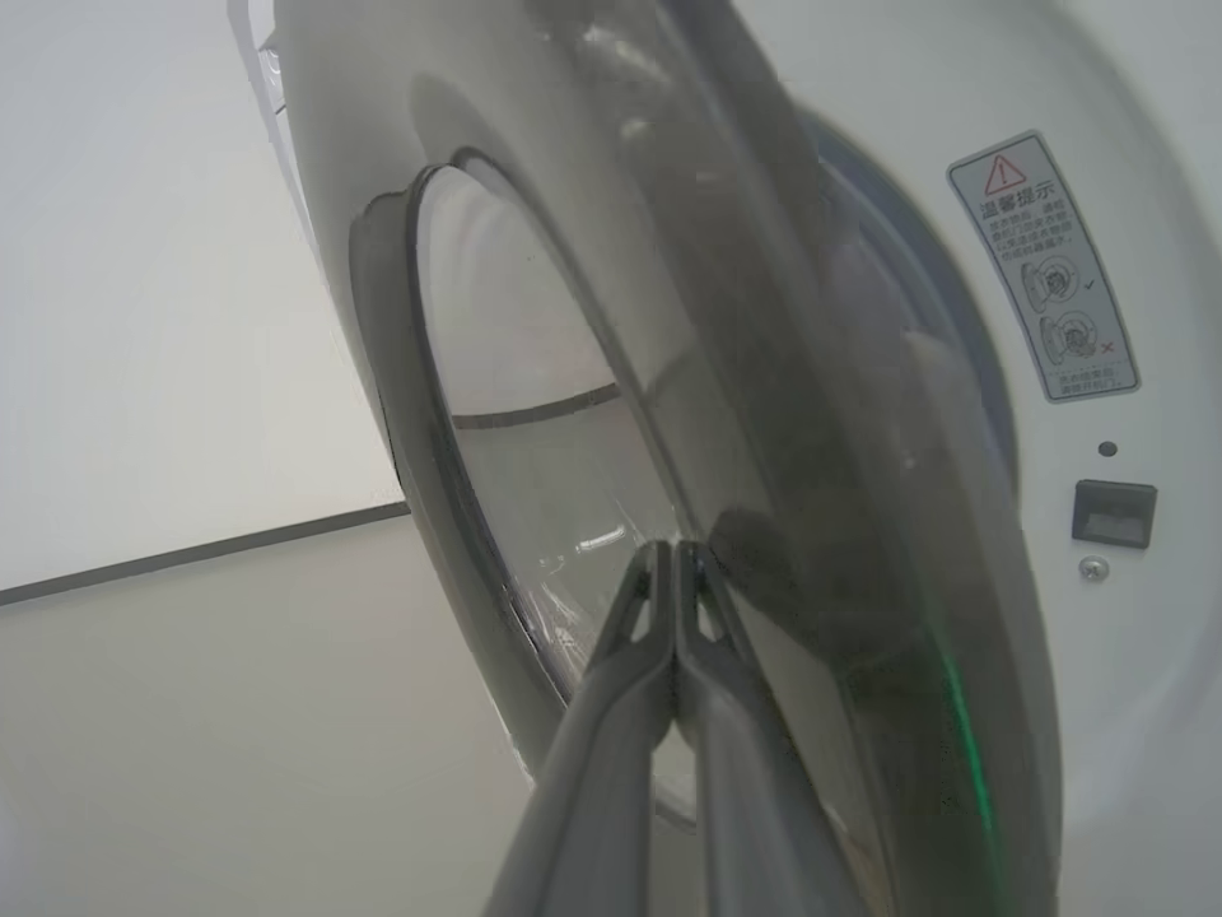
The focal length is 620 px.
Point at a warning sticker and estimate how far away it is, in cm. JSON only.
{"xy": [1008, 182], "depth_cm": 17.5}
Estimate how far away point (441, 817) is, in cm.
70.5
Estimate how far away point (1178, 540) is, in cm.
18.0
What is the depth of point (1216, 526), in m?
0.170
